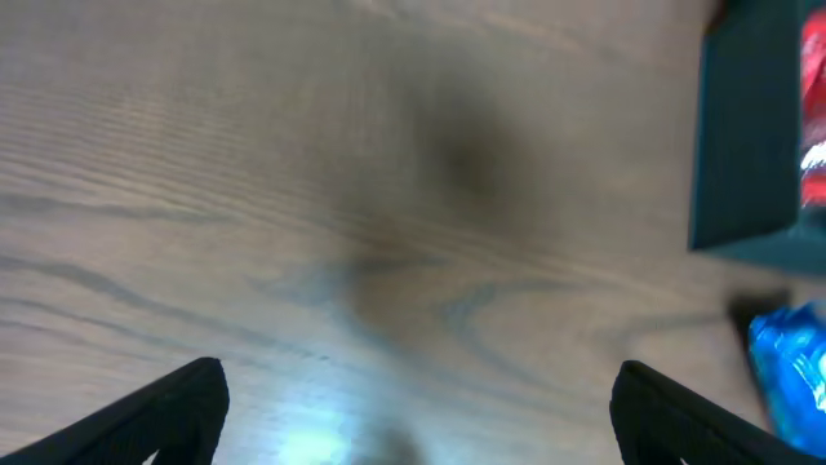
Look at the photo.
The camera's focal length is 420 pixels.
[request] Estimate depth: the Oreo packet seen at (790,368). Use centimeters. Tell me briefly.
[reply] Approximately 25.0 cm.
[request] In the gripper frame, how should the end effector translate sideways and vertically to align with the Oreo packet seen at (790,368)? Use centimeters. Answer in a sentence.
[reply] Go 22.6 cm to the right and 11.2 cm down.
